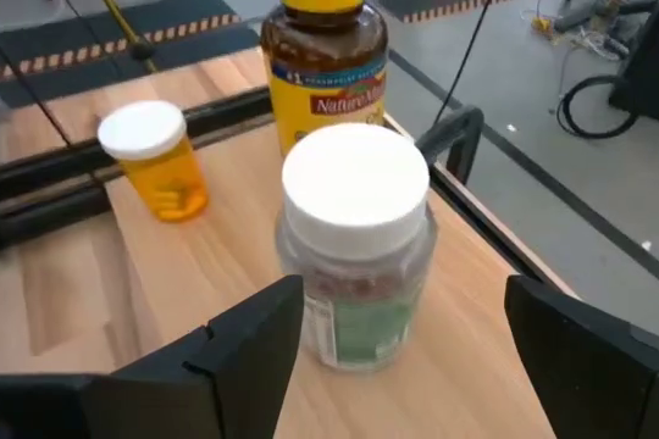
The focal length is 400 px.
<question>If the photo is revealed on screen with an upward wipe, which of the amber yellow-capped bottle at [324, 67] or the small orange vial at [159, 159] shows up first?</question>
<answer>the small orange vial</answer>
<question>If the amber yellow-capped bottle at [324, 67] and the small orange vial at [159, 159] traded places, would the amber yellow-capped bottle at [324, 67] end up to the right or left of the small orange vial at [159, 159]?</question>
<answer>left</answer>
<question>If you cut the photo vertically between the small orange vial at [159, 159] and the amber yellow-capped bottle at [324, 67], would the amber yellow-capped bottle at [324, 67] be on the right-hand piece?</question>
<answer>yes</answer>
